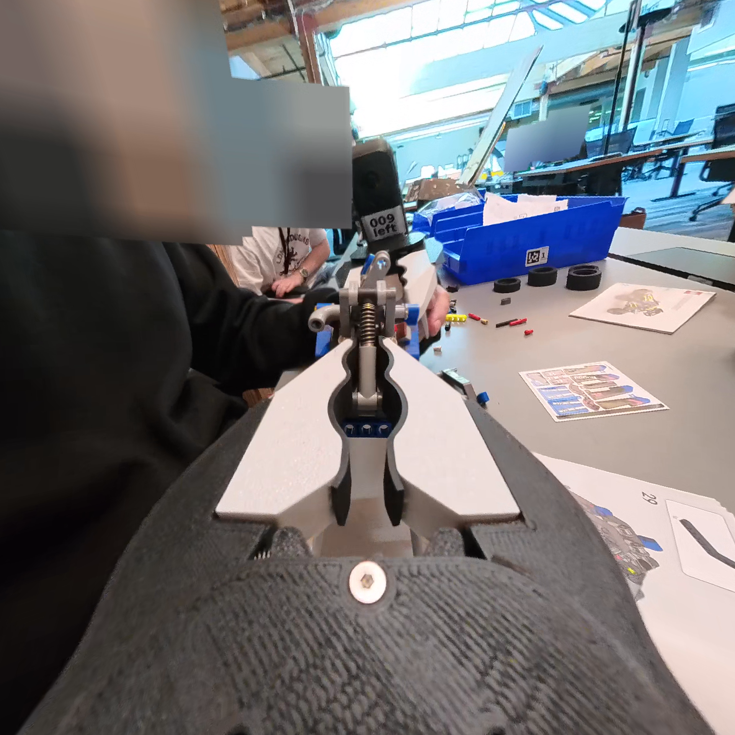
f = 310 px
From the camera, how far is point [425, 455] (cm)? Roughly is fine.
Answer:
8
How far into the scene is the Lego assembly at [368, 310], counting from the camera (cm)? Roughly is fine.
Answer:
13
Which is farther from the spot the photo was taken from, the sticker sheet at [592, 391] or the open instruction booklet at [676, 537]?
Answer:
sticker sheet
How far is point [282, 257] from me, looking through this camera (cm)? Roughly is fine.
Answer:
120
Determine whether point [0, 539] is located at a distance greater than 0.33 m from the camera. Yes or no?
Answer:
No
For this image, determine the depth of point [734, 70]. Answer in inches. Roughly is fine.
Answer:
151
